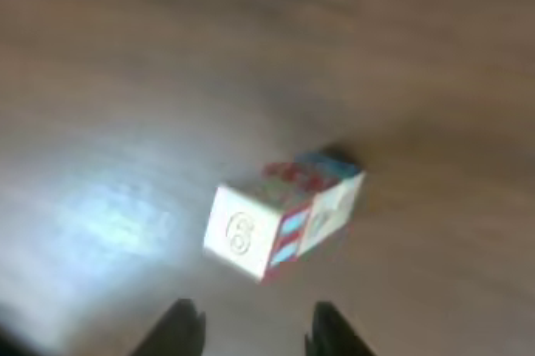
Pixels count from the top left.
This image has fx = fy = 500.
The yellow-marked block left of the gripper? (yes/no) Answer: No
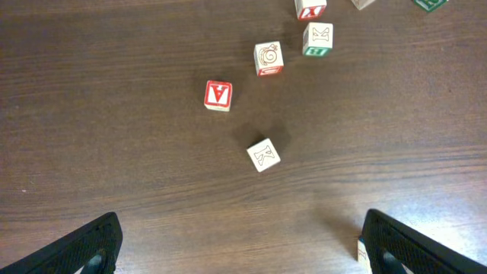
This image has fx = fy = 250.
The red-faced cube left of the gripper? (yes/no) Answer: Yes
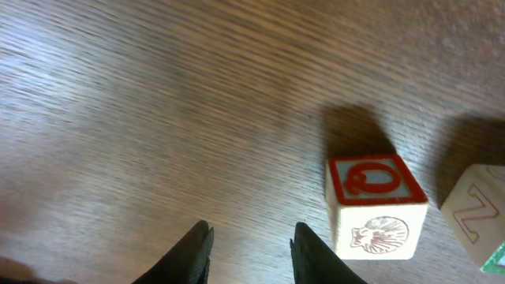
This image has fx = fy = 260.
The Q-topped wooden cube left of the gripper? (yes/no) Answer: No
